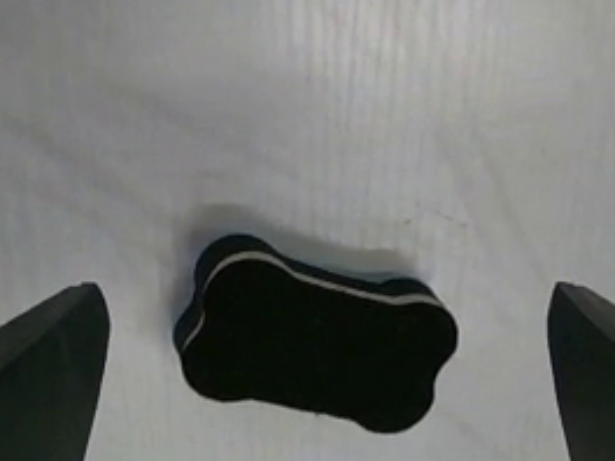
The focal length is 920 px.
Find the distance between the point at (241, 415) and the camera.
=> The point at (241, 415) is at a depth of 26.0 cm.
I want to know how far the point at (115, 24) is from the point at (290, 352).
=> Between the point at (115, 24) and the point at (290, 352), the distance is 9.3 cm.
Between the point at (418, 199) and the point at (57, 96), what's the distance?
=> In the real scene, the point at (418, 199) and the point at (57, 96) are separated by 9.8 cm, point to point.
